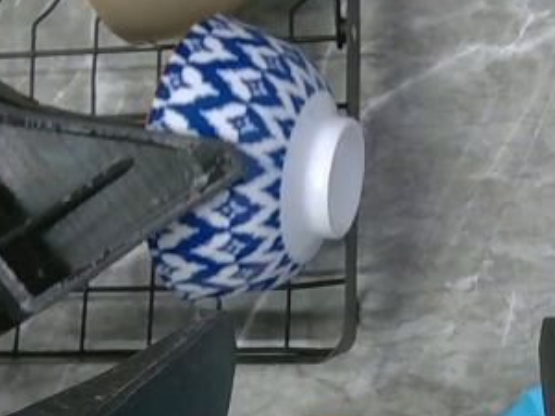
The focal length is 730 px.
ok so the spot at <252, 73> and the spot at <361, 102>, which one is further away from the camera in this shot
Options: the spot at <252, 73> | the spot at <361, 102>
the spot at <361, 102>

Seen from the camera, which is farther off, the spot at <4, 104> or the spot at <526, 222>?
Options: the spot at <526, 222> | the spot at <4, 104>
the spot at <526, 222>

Depth estimate for the spot at <337, 45>, please.
Options: 0.40 m | 0.74 m
0.40 m

